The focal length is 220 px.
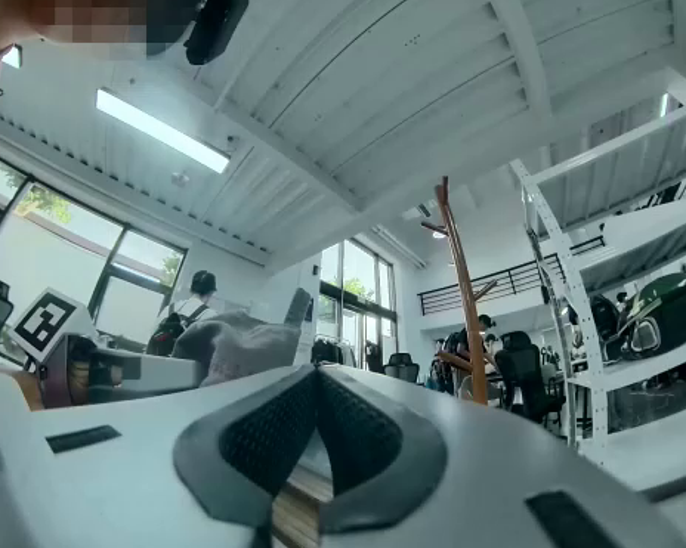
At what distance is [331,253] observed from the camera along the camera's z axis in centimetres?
514.0

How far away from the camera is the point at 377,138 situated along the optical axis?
5.859ft

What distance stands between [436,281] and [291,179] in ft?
19.28

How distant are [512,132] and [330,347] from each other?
411.9 cm

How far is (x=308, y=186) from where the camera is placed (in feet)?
7.66

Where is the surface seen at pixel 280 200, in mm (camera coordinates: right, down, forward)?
(-757, -891, 2533)

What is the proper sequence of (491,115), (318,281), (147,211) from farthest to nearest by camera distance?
(318,281) → (147,211) → (491,115)

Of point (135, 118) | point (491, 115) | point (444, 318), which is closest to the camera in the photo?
point (135, 118)

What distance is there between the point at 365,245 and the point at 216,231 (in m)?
3.95

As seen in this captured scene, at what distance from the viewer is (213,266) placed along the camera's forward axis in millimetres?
3096

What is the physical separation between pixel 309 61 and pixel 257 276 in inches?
124.41

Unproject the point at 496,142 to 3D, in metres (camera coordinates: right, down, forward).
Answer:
(1.321, -1.066, 1.519)

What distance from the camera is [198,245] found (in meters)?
2.99

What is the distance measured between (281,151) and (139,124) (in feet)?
3.96

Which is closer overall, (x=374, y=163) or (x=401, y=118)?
(x=401, y=118)

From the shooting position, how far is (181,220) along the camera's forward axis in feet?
8.97

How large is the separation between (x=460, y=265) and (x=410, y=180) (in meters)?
1.72

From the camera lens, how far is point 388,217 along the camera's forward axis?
2.36 m

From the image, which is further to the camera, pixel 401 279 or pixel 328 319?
pixel 401 279

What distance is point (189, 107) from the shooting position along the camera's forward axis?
1.28 metres

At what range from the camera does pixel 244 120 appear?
145.9cm

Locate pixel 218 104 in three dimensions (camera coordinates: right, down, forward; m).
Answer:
(-0.910, -1.248, 1.220)

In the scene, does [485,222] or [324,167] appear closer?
[324,167]
